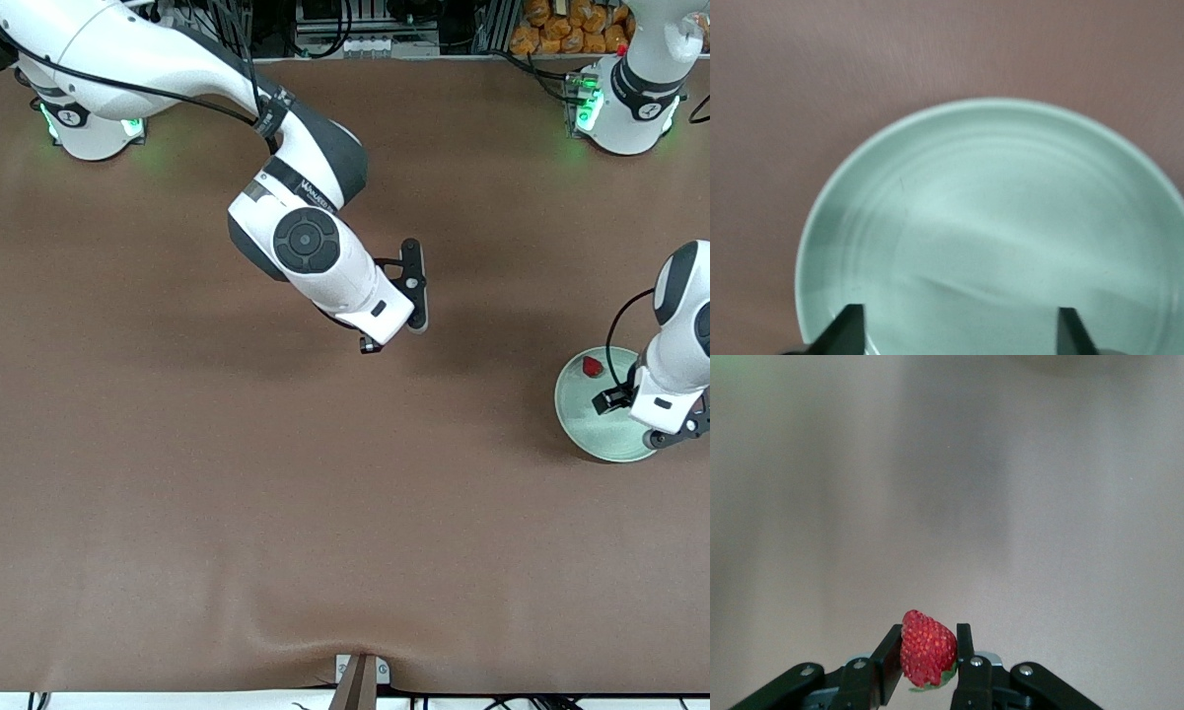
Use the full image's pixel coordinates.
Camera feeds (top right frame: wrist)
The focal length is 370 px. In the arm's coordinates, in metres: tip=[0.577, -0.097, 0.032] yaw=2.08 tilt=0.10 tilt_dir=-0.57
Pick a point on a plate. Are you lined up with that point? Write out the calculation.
Plate: at (1001, 207)
Going straight down, the gripper lands at: (971, 297)
Offset right in the image ≈ 0.017 m
Offset up in the image ≈ 0.050 m
Image right, in the arm's axes = (cos(yaw), sin(yaw)) = (cos(2.08), sin(2.08)) = (-0.487, 0.873)
Image up, in the arm's axes = (-sin(yaw), cos(yaw)) = (-0.873, -0.487)
Move = offset right · image right + offset up · image up = 0.017 · (-0.487, 0.873) + 0.050 · (-0.873, -0.487) = (-0.052, -0.010) m
New position = tip + move = (0.577, -0.097) + (-0.052, -0.010) = (0.525, -0.107) m
Length of the move = √((-0.052)² + (-0.010)²) = 0.053 m
Lined up (within 0.02 m)? 0.053 ≥ 0.02, so no
